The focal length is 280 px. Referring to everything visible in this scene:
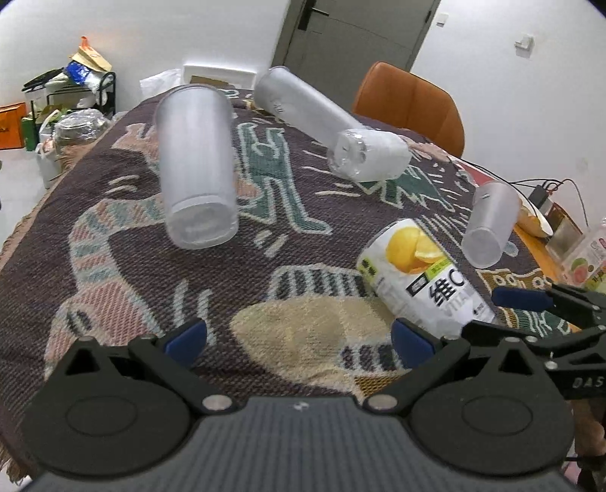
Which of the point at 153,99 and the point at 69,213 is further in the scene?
the point at 153,99

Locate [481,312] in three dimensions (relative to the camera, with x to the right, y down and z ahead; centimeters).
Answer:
(12.6, 4.1, 16.3)

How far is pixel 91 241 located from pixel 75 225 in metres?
0.031

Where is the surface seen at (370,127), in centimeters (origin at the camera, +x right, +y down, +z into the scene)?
(14.6, -26.2, 53.3)

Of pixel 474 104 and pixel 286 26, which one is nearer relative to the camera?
pixel 474 104

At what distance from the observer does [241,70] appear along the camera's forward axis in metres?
1.425

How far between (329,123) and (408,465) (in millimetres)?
407

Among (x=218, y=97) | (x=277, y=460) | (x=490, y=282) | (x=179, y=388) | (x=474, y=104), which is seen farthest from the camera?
(x=474, y=104)

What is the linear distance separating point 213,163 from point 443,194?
0.383 m

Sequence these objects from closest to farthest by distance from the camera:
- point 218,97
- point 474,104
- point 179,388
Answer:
point 179,388
point 218,97
point 474,104

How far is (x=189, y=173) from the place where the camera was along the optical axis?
7.22 inches

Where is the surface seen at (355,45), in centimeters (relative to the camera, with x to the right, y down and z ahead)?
(34.2, -129.7, 138.2)

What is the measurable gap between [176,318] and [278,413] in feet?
0.426

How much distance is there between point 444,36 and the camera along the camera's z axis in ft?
3.770

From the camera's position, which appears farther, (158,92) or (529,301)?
(158,92)

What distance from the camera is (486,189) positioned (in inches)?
14.01

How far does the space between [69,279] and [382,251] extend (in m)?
0.230

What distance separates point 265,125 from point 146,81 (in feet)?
4.562

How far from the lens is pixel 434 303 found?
6.83 inches

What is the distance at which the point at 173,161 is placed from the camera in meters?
0.189

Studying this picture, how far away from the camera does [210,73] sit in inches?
54.55

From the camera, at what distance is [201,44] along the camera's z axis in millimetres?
1255

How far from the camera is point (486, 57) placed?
0.903 meters
